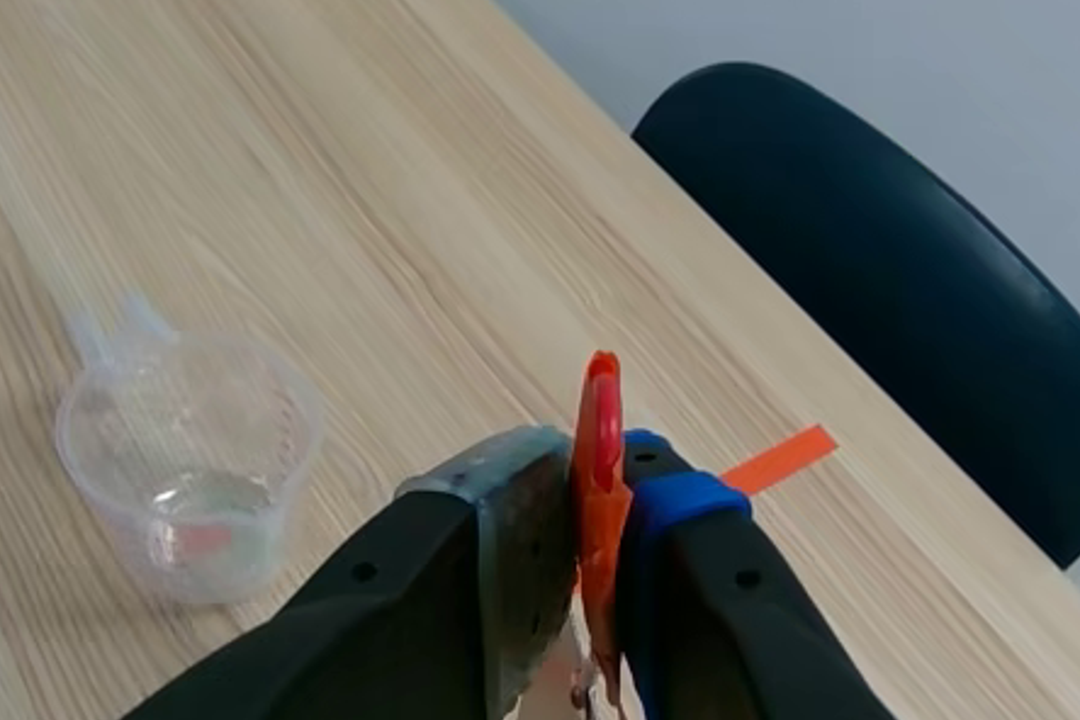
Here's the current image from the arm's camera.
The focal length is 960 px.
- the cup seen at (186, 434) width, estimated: 9.1 cm
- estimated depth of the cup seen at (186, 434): 45.4 cm
